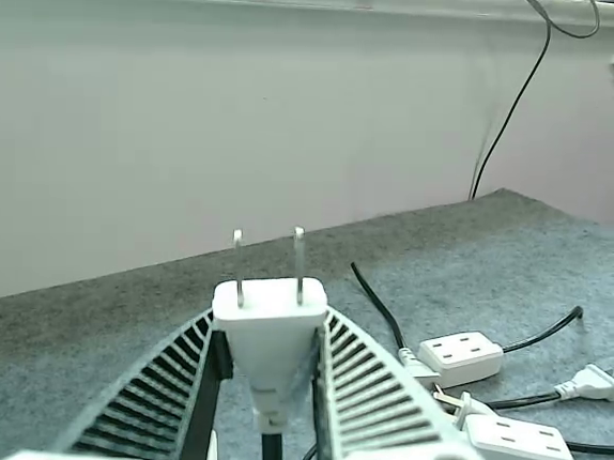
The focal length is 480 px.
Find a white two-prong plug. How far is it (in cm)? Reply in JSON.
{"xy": [270, 319], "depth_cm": 10.7}
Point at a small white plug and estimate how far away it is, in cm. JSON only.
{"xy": [594, 384], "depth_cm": 30.5}
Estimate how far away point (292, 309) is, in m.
0.109
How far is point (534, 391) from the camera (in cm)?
31.7
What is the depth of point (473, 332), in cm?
37.8
